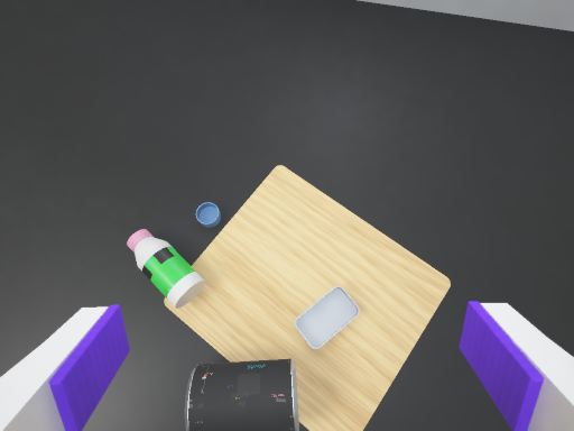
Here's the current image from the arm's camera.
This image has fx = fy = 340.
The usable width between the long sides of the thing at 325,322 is 0.040 m.
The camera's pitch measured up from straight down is 19°.
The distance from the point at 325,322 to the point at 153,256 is 0.223 m.
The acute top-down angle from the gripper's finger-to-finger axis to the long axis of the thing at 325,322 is 37°.
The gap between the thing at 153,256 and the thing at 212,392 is 0.070 m.
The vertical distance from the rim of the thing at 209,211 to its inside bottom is 0.012 m.
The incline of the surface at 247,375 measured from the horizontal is 45°.
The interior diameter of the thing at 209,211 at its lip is 0.028 m.
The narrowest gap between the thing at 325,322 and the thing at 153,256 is 0.120 m.
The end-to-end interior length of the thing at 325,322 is 0.071 m.
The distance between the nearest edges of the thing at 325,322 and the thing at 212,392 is 0.028 m.
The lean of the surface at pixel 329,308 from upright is 90°.
